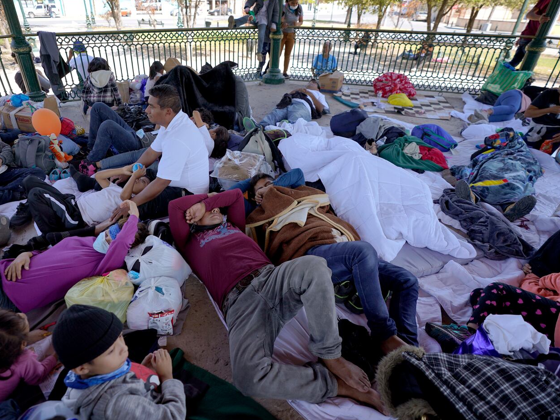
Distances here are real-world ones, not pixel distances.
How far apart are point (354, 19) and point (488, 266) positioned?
40.2 metres

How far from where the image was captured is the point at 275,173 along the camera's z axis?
13.6 feet

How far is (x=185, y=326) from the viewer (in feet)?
7.59

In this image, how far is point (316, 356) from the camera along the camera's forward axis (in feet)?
6.80

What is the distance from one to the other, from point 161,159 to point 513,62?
327 inches

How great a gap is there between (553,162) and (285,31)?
5946mm

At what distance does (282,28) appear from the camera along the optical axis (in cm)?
775

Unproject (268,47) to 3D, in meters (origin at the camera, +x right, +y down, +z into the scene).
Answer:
(-0.30, -3.98, 8.03)

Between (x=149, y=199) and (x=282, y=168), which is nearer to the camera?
(x=149, y=199)

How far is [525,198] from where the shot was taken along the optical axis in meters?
3.41

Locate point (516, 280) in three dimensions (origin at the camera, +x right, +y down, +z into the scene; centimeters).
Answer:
(190, 57, 284)

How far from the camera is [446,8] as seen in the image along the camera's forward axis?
54.5 feet

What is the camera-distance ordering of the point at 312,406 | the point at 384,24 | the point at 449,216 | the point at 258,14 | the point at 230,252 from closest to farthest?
the point at 312,406, the point at 230,252, the point at 449,216, the point at 258,14, the point at 384,24

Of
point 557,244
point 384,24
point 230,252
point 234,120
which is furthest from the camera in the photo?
point 384,24

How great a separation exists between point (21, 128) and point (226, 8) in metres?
38.6

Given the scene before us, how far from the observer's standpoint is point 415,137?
4.82 m

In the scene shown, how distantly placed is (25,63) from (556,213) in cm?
810

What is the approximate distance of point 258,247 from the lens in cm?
243

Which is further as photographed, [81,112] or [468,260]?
[81,112]

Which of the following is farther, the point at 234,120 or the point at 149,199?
the point at 234,120

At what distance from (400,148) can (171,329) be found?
3.71 meters

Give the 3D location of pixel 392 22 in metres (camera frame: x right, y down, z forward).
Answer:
(11.12, -18.68, 33.40)

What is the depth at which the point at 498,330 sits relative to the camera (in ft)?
6.47
